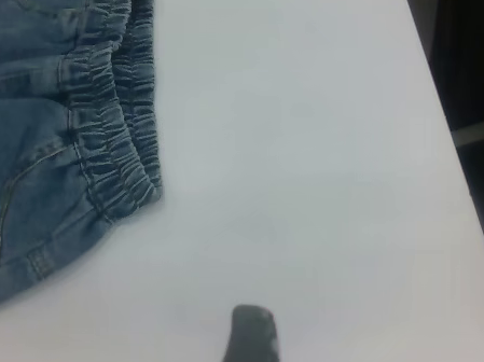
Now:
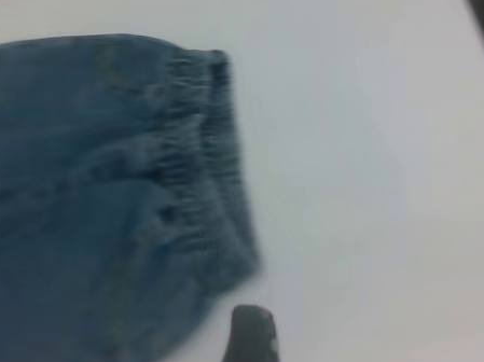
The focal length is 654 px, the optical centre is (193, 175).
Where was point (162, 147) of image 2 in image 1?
[70, 68]
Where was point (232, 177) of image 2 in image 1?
[142, 107]
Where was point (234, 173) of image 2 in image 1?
[144, 104]
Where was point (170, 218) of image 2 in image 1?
[71, 140]
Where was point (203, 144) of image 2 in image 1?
[115, 72]
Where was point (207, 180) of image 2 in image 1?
[115, 107]
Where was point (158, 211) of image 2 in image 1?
[58, 132]
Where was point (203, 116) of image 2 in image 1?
[118, 44]
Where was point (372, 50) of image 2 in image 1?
[298, 1]
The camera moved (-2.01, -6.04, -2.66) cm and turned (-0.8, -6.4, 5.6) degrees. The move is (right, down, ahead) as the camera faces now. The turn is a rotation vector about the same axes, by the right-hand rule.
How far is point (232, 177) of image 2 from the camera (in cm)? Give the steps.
Same point in image 1: (142, 107)
Lens distortion: small
Corrected for the turn = (142, 107) rotated by (0.8, 6.4, -5.6) degrees = (208, 100)
Shift in y = 100 − 177 = -77 px
Pixels from centre = 100 − 175 = -75 px
Depth = (focal length × move down − pixels from centre × move ahead) ÷ shift = (654 × (-6.04) − (-75) × (-2.66)) ÷ (-77) = (-3950.16 − 199.5) ÷ (-77) = -4149.66 ÷ (-77) = 53.9 cm
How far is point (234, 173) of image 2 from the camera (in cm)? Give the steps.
Same point in image 1: (144, 104)
Lens distortion: small
Corrected for the turn = (144, 104) rotated by (0.8, 6.4, -5.6) degrees = (210, 97)
Shift in y = 97 − 173 = -76 px
Pixels from centre = 97 − 175 = -78 px
Depth = (focal length × move down − pixels from centre × move ahead) ÷ shift = (654 × (-6.04) − (-78) × (-2.66)) ÷ (-76) = (-3950.16 − 207.48) ÷ (-76) = -4157.64 ÷ (-76) = 54.7 cm
